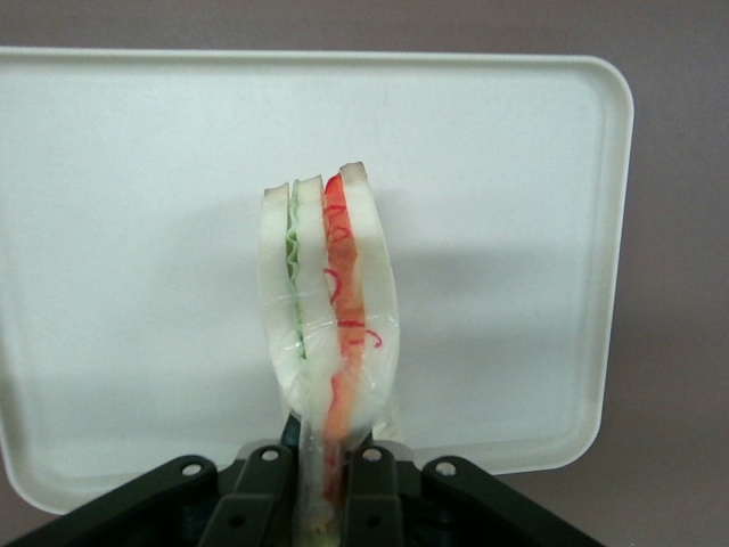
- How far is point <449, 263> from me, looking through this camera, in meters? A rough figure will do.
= 0.28
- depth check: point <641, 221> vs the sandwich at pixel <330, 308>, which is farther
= point <641, 221>
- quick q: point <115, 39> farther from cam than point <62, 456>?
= No
